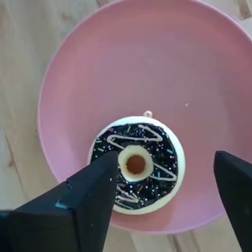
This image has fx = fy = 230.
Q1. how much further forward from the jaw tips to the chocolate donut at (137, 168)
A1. 74 millimetres

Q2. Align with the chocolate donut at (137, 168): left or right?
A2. left

